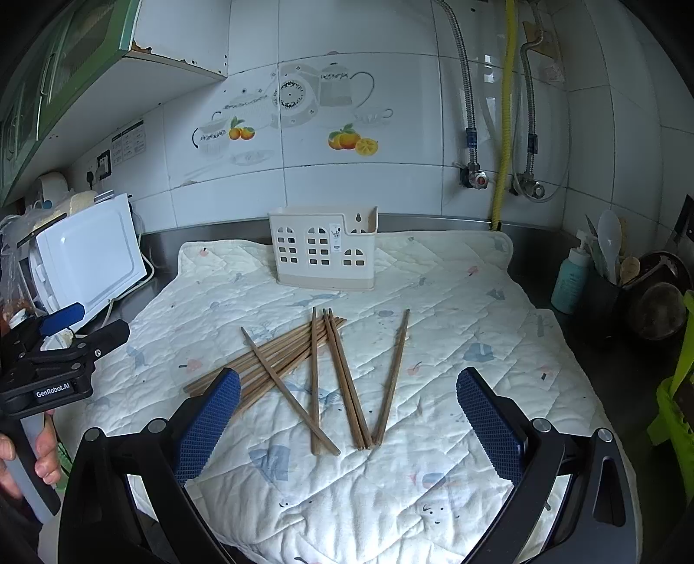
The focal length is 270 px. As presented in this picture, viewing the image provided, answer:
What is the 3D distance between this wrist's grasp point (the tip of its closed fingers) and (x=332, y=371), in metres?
0.19

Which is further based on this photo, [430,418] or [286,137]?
[286,137]

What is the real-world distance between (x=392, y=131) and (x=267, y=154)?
0.26 metres

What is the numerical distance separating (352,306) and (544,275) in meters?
0.48

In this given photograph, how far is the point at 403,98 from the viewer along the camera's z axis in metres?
0.41

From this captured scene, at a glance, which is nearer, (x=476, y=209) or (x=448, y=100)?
(x=448, y=100)

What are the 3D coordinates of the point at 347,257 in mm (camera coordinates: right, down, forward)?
(2, -66, 460)

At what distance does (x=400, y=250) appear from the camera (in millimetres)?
533

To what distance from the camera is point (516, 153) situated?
40.7cm

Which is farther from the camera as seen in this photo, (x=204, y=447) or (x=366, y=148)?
(x=366, y=148)

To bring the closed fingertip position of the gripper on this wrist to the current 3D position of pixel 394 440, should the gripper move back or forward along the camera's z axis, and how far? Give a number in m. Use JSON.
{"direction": "forward", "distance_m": 0.094}

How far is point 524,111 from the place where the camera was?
1.145 feet

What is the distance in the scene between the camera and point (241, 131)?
0.47m

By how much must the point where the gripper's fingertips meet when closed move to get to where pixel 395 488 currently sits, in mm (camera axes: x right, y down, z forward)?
(40, 126, 49)

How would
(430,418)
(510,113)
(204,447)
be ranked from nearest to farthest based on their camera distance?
(204,447) < (430,418) < (510,113)

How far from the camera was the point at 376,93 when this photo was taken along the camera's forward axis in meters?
0.41

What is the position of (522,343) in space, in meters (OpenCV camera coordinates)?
(0.252, 0.069, 0.317)

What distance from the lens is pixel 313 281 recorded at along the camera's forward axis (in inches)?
19.51

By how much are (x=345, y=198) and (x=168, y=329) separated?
431 millimetres

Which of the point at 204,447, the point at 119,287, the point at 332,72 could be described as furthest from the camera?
the point at 119,287

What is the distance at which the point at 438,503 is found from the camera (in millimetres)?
160

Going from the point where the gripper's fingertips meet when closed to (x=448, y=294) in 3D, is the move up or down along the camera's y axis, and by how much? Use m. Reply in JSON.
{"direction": "up", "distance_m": 0.038}

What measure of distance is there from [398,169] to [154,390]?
1.858ft

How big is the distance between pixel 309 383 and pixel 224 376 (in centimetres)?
21.3

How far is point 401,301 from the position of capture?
44.5 centimetres

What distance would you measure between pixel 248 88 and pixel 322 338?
21.24 inches

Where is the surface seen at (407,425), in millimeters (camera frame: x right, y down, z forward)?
(60, 128, 237)
